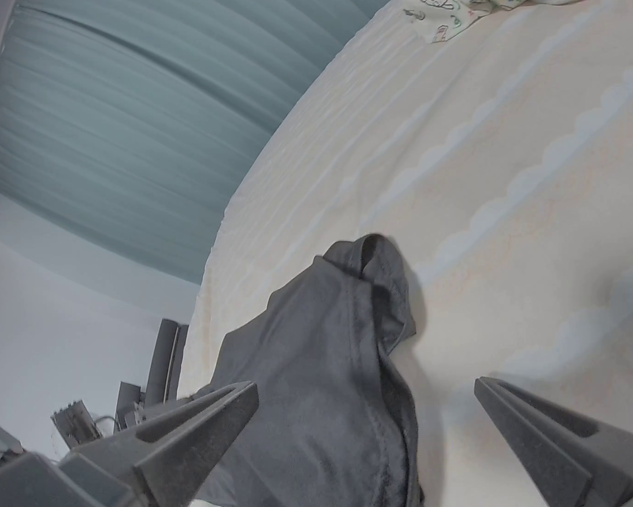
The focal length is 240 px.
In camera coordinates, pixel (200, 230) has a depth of 194.9 cm.
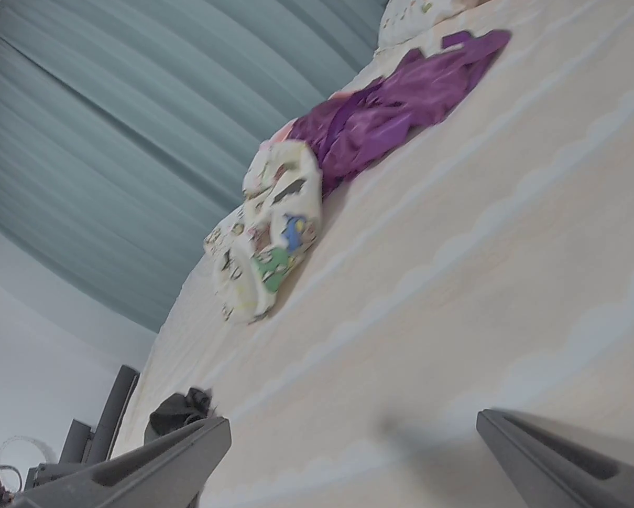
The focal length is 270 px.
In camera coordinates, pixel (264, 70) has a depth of 129.9 cm.
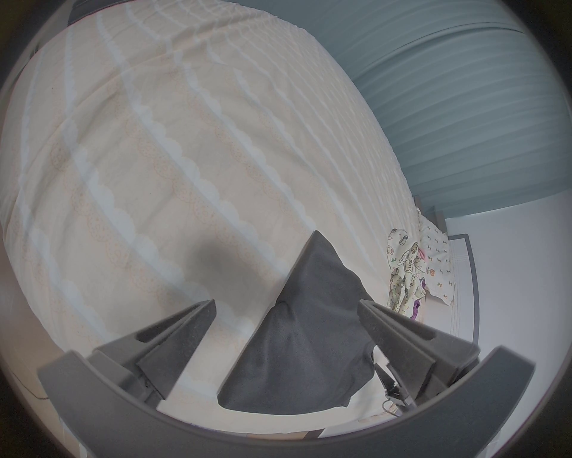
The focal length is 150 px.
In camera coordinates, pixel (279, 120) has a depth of 21.2 cm.
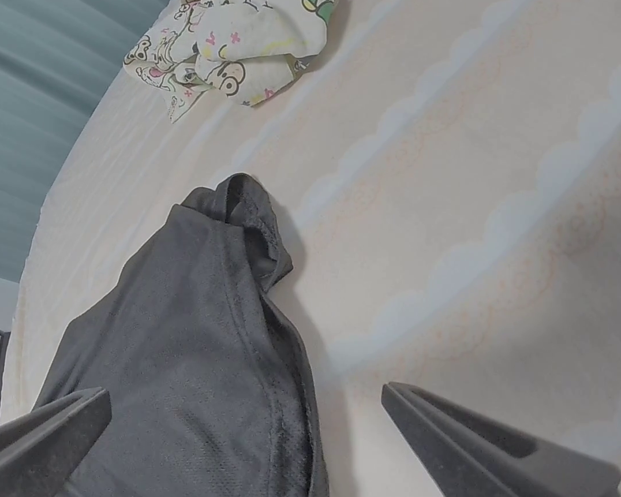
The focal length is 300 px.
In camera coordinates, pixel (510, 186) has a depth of 11.1 cm.
